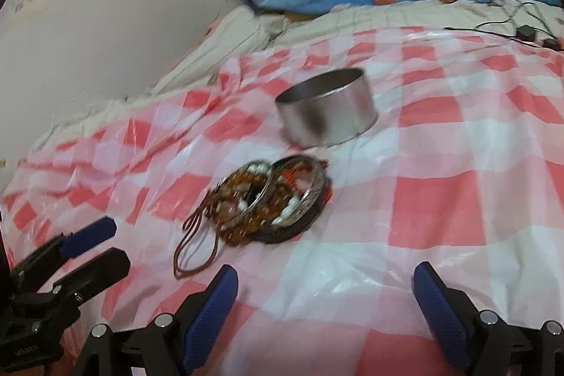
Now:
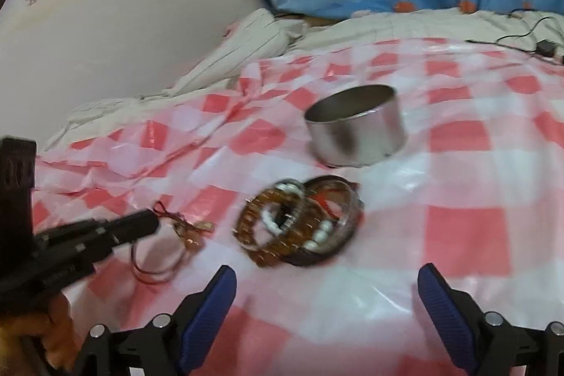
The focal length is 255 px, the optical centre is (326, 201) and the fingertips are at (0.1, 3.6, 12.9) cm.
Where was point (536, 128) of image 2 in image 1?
[511, 100]
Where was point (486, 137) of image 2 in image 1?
[458, 110]
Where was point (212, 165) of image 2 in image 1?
[187, 154]
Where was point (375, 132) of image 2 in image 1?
[344, 111]
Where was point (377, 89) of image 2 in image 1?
[348, 73]
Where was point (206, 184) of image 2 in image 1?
[182, 173]
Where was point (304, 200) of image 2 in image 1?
[271, 179]
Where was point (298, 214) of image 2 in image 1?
[265, 192]
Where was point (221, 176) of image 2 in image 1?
[196, 163]
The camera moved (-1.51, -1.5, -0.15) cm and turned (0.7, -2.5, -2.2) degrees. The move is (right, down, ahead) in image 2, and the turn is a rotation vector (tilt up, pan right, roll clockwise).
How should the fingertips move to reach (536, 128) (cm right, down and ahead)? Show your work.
Same point in image 1: (511, 100)
Lens distortion: too large to triangulate
Estimated depth ≈ 17.0 cm
Right of the camera ≈ 19.8 cm
Down from the camera ≈ -7.0 cm
From the fingertips = (right, down, depth) - fingertips = (19.8, -7.0, 17.0) - (0.1, 3.6, 12.9) = (19.7, -10.6, 4.1) cm
Between the fingers? no
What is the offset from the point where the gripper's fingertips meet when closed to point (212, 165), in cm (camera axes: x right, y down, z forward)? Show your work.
Same point in image 1: (187, 154)
Lens distortion: too large to triangulate
Estimated depth ≈ 25.6 cm
Right of the camera ≈ -12.4 cm
Down from the camera ≈ -4.0 cm
From the fingertips = (right, down, depth) - fingertips = (-12.4, -4.0, 25.6) - (0.1, 3.6, 12.9) = (-12.5, -7.6, 12.7) cm
Between the fingers? no
